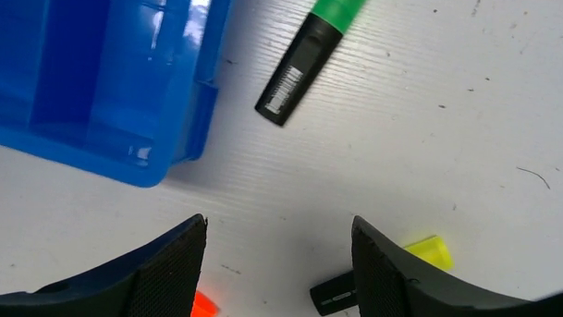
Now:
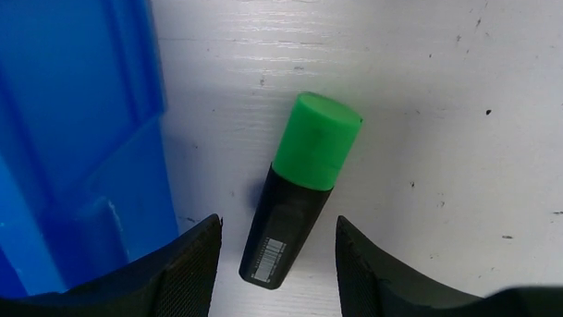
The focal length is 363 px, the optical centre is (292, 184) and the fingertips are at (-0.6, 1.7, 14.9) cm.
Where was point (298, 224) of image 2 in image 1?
[315, 56]
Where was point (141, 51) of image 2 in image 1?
out of view
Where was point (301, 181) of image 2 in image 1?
[329, 20]
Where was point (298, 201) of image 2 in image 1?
[322, 33]
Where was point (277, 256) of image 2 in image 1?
[293, 85]
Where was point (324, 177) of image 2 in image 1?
[343, 23]
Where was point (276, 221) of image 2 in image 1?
[302, 50]
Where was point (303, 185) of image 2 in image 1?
[330, 23]
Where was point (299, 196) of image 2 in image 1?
[324, 30]
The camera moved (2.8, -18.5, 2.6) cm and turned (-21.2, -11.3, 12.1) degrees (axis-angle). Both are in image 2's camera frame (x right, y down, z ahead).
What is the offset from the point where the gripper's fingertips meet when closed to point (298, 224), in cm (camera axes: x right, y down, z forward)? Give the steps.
Match in image 1: (315, 56)
Lens distortion: small
With the camera's turn undone = (315, 56) rotated by (21.2, 11.3, -12.1) degrees = (352, -146)
Disparity in y = -146 - 224 = -370 px
Pixels from centre = -146 - 184 = -330 px
Depth = (focal length * move down - pixels from centre * move ahead) / disparity = (363 * (-18.5) - (-330) * 2.6) / (-370) = (-6715.5 - (-858)) / (-370) = -5857.5 / (-370) = 15.8 cm
Right of the camera = (x - centre x) * depth / focal length = (298 - 292) * 15.8 / 363 = 0.3 cm
Down from the camera = (y - centre y) * depth / focal length = (224 - 184) * 15.8 / 363 = 1.7 cm
Offset = (right, down, depth) - fingertips = (0.3, 1.7, 15.8) - (-0.6, 1.7, 14.9) = (0.9, 0.0, 0.9) cm
Between the fingers? yes
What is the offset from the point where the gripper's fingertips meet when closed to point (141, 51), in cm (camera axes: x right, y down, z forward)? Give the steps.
Match in image 1: out of view, so can't triangulate
Estimated depth: about 13.2 cm
Right of the camera = (x - centre x) * depth / focal length = (141 - 292) * 13.2 / 363 = -5.5 cm
Down from the camera = (y - centre y) * depth / focal length = (51 - 184) * 13.2 / 363 = -4.8 cm
Offset = (right, down, depth) - fingertips = (-5.5, -4.8, 13.2) - (-0.6, 1.7, 14.9) = (-4.9, -6.5, -1.7) cm
Between the fingers? no
